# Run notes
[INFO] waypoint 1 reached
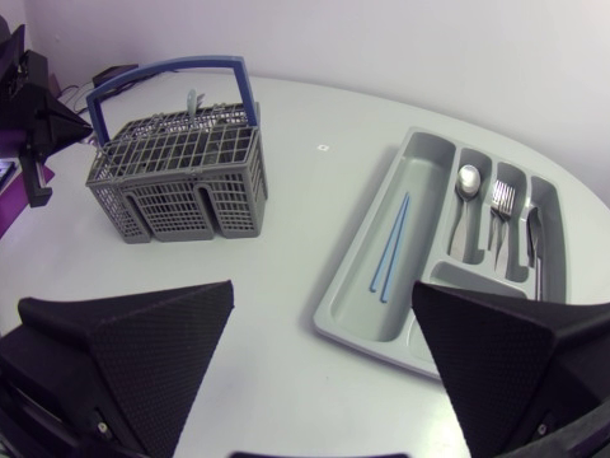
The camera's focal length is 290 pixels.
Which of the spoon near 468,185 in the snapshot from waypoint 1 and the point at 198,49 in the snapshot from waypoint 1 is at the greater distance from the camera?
The point at 198,49 in the snapshot from waypoint 1, by depth.

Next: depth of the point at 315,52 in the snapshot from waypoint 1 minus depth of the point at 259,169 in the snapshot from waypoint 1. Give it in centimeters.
By about 28.3 cm.

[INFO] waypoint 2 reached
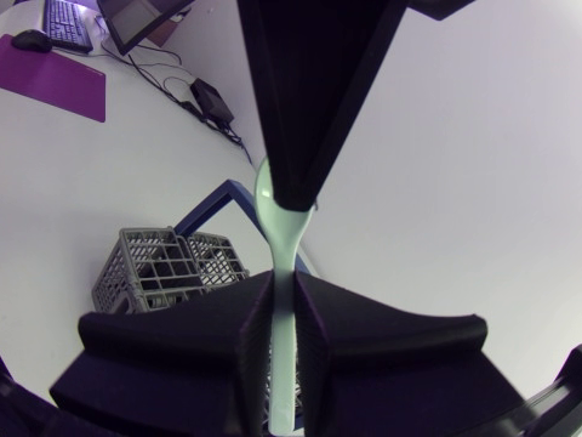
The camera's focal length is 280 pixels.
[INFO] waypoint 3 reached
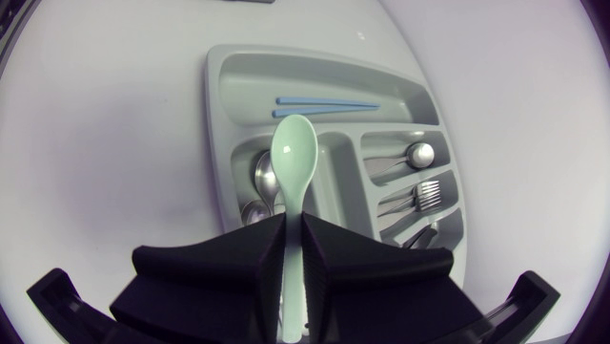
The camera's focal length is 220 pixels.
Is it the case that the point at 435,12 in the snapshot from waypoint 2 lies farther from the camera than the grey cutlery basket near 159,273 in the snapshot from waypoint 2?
No

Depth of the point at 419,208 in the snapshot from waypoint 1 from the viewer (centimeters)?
Depth: 39.1 cm.

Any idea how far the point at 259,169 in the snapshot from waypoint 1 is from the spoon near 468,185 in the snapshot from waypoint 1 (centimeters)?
31.3 cm

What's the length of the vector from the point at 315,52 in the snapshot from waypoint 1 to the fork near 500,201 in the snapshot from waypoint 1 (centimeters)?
~54.5 cm

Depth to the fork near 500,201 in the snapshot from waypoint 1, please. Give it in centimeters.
37.6 cm.

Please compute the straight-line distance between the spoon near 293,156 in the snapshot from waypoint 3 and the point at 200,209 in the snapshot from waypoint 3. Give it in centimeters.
Approximately 9.6 cm.

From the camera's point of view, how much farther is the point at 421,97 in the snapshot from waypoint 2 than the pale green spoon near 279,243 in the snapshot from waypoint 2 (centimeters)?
The gap is 56.5 cm.

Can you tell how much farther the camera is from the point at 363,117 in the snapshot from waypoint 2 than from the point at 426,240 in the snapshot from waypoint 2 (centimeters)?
Roughly 12.3 cm farther from the camera.

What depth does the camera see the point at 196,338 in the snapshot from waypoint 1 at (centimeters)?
I'd say 7.6 cm.

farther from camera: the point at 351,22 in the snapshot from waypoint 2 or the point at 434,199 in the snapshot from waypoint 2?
The point at 434,199 in the snapshot from waypoint 2, it's more distant.

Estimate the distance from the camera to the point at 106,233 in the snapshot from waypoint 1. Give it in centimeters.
Estimated at 38.2 cm.

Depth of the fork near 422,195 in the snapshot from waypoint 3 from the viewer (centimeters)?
Its depth is about 29.3 cm.

